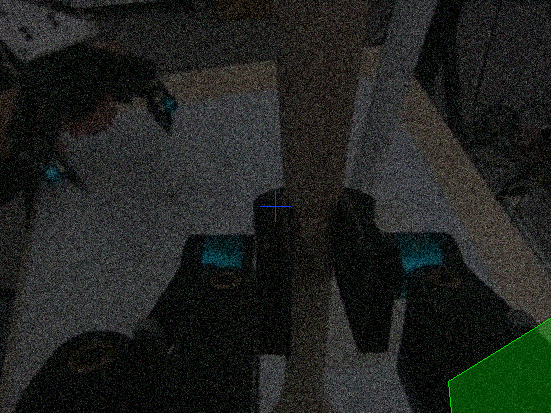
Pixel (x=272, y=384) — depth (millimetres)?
Pixel (x=272, y=384) sits 350 mm from the camera.
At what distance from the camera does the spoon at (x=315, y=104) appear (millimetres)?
The spoon at (x=315, y=104) has a depth from the camera of 75 mm.
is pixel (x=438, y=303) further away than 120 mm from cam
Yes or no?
no
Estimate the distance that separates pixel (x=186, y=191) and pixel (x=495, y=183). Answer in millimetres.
A string stretched from pixel (x=186, y=191) to pixel (x=495, y=183) would measure 1239 mm.
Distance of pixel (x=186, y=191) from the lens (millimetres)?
The distance from the camera to pixel (x=186, y=191) is 475 mm.
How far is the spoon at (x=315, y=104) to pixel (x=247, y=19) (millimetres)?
The distance of the spoon at (x=315, y=104) from pixel (x=247, y=19) is about 1965 mm.
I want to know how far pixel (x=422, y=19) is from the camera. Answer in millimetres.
The distance from the camera to pixel (x=422, y=19) comes out to 194 mm.
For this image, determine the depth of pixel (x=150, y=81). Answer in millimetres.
The distance from the camera to pixel (x=150, y=81) comes out to 353 mm.
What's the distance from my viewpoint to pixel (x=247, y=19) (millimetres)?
The z-distance from the camera to pixel (x=247, y=19) is 1819 mm.
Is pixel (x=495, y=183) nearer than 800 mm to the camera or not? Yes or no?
no
